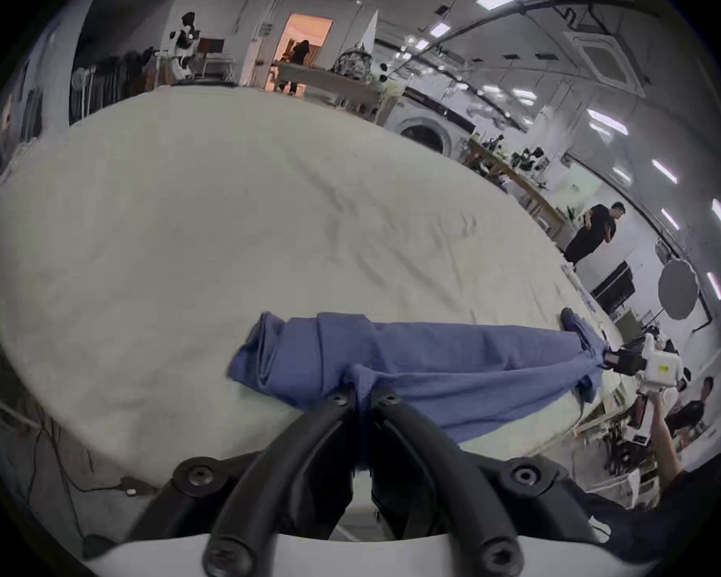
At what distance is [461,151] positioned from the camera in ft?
4.443

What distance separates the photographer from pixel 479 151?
4.440 ft

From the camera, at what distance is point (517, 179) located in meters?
1.457

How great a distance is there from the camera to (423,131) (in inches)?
50.59

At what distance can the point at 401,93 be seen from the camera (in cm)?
107.4

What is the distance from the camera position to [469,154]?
1.422m

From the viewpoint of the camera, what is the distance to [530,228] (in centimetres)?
79.2

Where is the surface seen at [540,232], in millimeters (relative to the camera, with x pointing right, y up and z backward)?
(925, 282, -888)

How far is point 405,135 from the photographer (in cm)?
131.9

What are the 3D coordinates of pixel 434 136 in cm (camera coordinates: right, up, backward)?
(53.1, 108.1, -130.5)

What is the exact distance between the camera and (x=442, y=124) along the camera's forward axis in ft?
3.965
